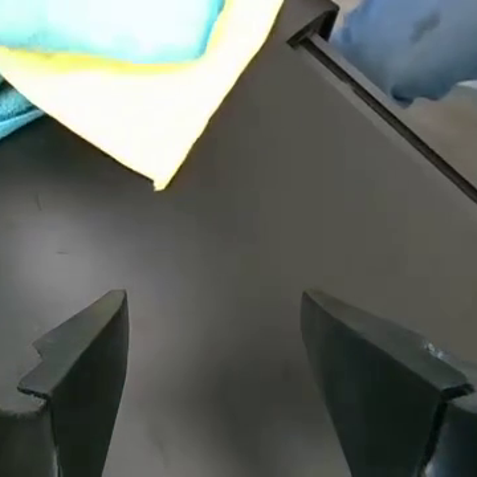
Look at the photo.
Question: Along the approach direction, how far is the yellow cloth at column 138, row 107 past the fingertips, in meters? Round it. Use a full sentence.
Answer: The fingertips would come level with the yellow cloth at column 138, row 107 after a forward move of 0.15 meters.

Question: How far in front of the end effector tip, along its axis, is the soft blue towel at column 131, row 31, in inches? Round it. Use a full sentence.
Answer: The remaining forward travel before the fingers are even with the soft blue towel at column 131, row 31 is 6 inches.

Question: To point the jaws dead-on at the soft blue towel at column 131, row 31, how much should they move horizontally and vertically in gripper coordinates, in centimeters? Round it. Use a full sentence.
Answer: To center the soft blue towel at column 131, row 31 on the tool axis, the gripper moves 4 centimeters to the left and 8 centimeters up.

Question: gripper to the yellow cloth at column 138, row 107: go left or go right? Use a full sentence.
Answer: With respect to the fingers, the yellow cloth at column 138, row 107 is located on the left.

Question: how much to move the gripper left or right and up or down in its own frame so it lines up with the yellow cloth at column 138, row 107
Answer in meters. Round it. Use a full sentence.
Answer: The in-plane displacement from the gripper axis to the yellow cloth at column 138, row 107 amounts to 0.03 meters to the left and 0.04 meters up.

